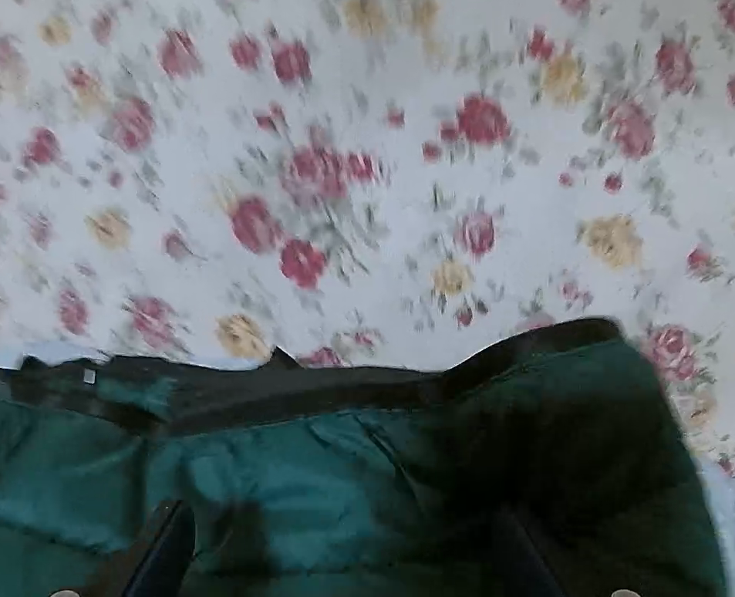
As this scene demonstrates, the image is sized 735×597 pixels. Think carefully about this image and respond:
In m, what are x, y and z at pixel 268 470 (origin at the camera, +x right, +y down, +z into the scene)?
(-0.039, 0.067, 0.176)

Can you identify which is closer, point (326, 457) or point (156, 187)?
point (326, 457)

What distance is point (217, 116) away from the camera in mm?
232

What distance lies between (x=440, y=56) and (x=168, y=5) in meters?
0.16

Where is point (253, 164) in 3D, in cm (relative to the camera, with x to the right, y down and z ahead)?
(-5.6, -6.9, 23.2)

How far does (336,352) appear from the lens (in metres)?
0.23

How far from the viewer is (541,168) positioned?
0.658ft

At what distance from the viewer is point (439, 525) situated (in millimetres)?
158

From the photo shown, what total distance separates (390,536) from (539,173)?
16.4 centimetres

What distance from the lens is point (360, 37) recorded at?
0.678 feet

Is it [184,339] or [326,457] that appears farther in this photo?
[184,339]

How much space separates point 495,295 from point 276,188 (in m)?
0.12

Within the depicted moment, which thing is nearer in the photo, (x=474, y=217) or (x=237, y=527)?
(x=237, y=527)

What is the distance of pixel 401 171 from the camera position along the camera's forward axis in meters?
0.22

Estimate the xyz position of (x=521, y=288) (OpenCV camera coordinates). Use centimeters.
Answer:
(7.0, -0.6, 20.9)

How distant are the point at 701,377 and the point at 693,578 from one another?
114mm

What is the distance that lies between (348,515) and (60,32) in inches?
13.62

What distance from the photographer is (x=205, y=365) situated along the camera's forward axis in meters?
0.25

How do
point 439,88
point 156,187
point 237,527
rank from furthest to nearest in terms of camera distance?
1. point 156,187
2. point 439,88
3. point 237,527

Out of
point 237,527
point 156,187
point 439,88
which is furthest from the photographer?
point 156,187

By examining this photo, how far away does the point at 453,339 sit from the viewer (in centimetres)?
21.9

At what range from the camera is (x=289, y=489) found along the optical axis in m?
0.17

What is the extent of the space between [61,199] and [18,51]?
0.14 meters
